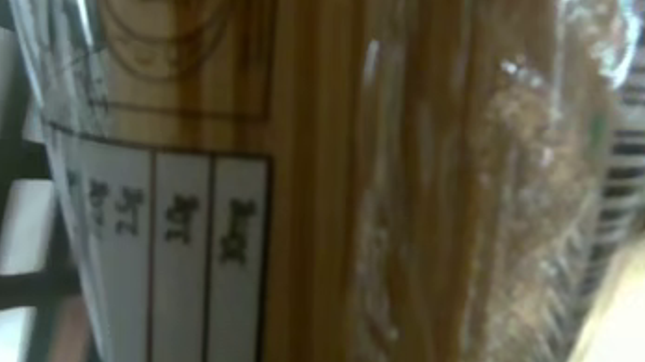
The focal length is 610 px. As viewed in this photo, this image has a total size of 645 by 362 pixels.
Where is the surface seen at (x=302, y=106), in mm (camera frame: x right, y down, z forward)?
(-2, -7, 59)

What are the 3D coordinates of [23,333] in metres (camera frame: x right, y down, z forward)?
(-0.091, 0.046, 0.178)

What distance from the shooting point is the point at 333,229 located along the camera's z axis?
6.3cm

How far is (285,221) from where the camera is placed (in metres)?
0.06

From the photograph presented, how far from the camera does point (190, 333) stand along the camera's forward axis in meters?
0.07

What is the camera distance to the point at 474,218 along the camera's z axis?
0.07 metres

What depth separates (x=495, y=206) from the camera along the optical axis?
66mm

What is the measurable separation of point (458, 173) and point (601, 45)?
2.1 centimetres

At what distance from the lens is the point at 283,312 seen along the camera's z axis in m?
0.06

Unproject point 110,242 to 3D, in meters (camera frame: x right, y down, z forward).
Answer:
(-0.023, 0.007, 0.064)

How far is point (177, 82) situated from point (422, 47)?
0.079 feet

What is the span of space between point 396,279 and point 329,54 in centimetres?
2.5

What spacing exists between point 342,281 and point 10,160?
12.8 cm

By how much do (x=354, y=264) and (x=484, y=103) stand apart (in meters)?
0.02

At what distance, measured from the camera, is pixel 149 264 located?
64mm

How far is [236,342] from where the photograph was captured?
0.07 m

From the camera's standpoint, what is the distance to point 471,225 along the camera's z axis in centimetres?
6.6
